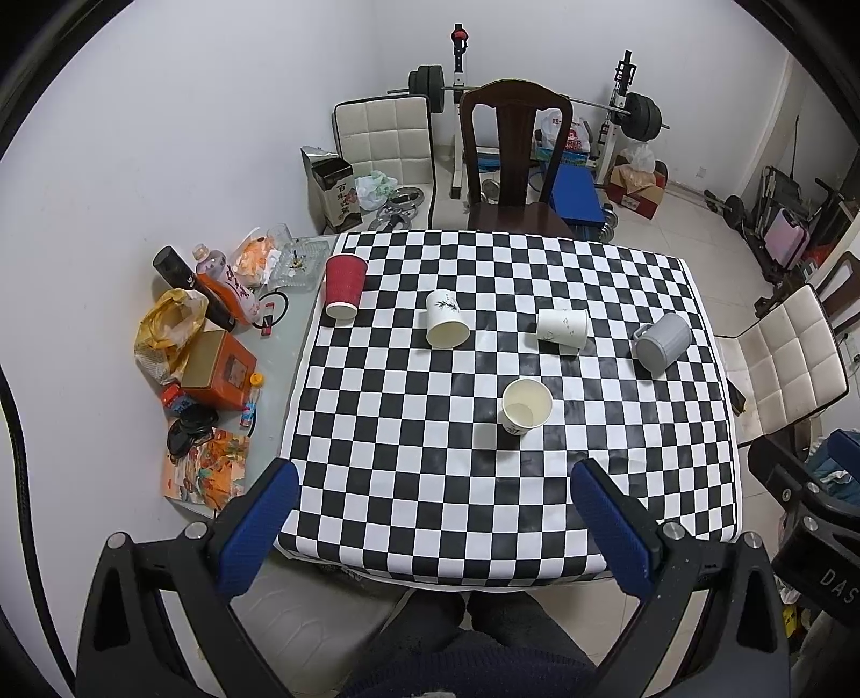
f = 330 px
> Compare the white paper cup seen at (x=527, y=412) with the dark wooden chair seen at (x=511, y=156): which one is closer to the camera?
The white paper cup.
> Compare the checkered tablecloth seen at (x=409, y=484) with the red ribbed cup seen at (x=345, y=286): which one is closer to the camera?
The checkered tablecloth.
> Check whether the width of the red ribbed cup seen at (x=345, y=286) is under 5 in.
yes
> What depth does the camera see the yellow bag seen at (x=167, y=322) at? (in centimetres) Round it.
About 49 cm.
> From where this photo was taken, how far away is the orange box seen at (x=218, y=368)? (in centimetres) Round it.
Somewhere near 50 cm.
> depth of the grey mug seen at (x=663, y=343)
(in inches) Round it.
20 in from the camera.
